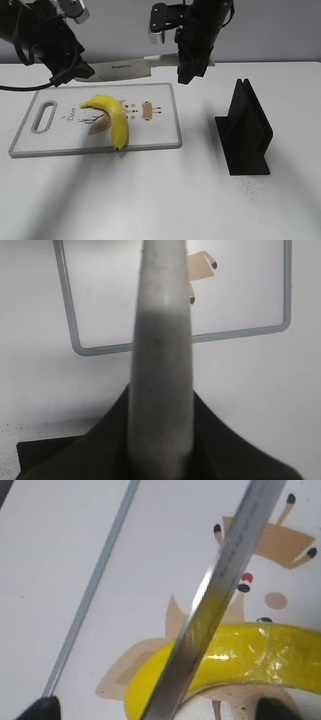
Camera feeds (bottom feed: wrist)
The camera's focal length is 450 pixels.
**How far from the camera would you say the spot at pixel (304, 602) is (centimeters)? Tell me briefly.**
The spot at pixel (304, 602) sits 28.3 centimeters from the camera.

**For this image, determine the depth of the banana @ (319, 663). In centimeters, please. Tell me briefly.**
The camera is separated from the banana @ (319, 663) by 23.7 centimeters.

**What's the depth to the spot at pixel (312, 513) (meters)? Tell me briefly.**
The camera is separated from the spot at pixel (312, 513) by 0.298 meters.

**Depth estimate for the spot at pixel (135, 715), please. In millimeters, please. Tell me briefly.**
From the viewpoint of this photo, the spot at pixel (135, 715) is 273 millimeters away.

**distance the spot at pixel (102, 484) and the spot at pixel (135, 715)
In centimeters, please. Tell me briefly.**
Straight-line distance, the spot at pixel (102, 484) to the spot at pixel (135, 715): 19.2 centimeters.

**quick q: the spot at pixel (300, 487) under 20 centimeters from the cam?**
Nope.

